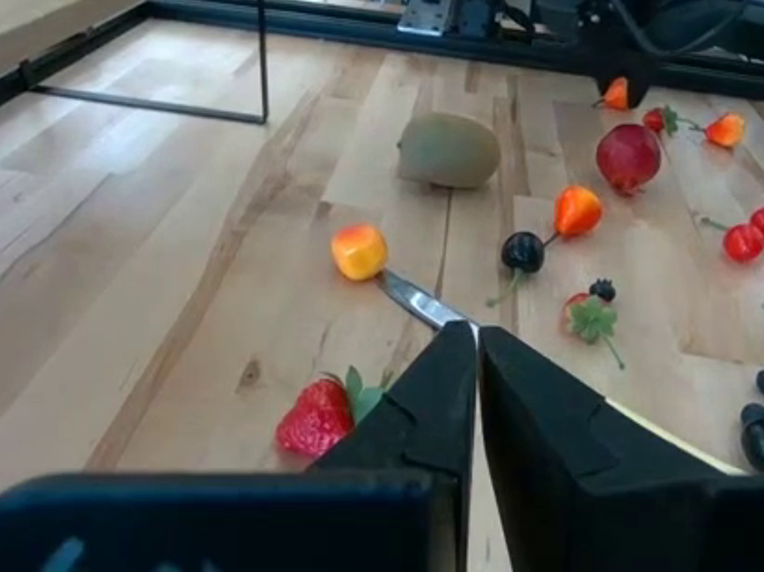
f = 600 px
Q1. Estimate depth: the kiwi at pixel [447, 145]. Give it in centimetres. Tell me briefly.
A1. The camera is separated from the kiwi at pixel [447, 145] by 42 cm.

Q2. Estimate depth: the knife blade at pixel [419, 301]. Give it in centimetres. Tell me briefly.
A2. The camera is separated from the knife blade at pixel [419, 301] by 33 cm.

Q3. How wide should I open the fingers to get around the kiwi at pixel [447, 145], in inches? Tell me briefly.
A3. The estimated width of the kiwi at pixel [447, 145] is 3 in.

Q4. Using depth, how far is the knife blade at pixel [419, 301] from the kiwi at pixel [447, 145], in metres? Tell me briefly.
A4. From the knife blade at pixel [419, 301] to the kiwi at pixel [447, 145] it is 0.13 m.

